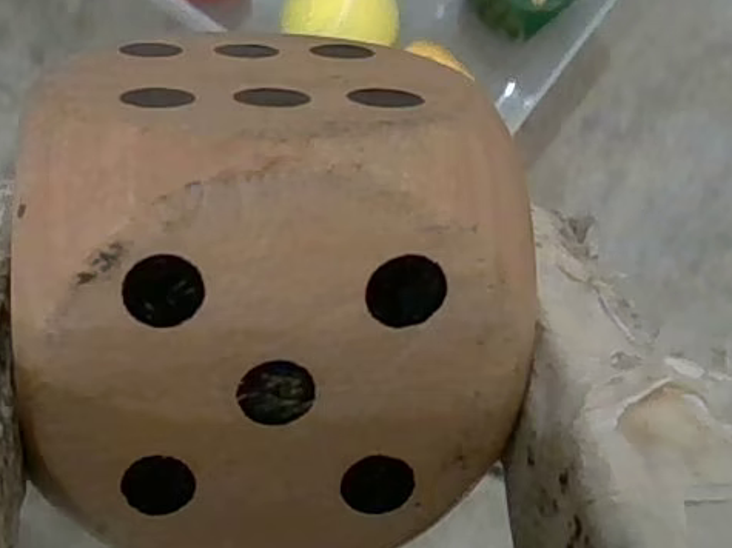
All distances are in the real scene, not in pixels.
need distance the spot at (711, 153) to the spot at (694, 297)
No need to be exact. 0.09 meters
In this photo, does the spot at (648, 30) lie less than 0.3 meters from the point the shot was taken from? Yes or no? No
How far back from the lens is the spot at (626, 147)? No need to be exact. 0.63 meters
